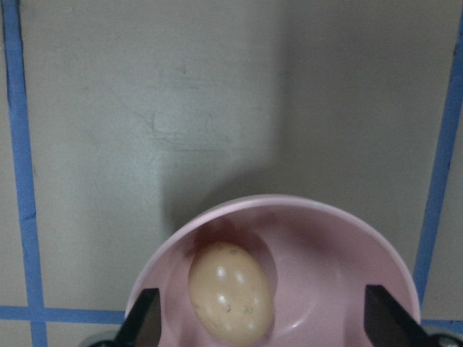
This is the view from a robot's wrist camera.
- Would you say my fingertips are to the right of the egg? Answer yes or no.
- Yes.
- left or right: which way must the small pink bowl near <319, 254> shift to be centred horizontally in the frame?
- Left.
